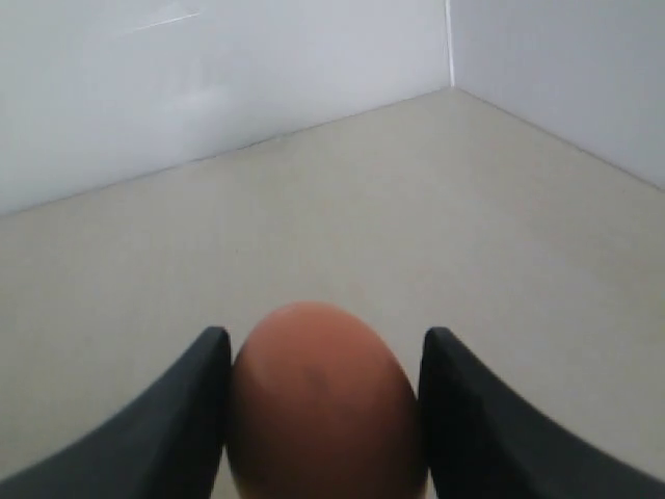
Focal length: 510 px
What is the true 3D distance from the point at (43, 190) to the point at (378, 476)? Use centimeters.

58.7 cm

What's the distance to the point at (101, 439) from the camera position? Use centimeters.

7.4 cm

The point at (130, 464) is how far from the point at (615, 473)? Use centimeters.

6.3 cm

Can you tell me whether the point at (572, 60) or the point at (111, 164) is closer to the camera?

the point at (572, 60)

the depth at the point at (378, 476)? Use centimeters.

8.7 cm

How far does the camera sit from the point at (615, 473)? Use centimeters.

6.6 cm

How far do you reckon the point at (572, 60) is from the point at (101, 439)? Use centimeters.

46.3 cm

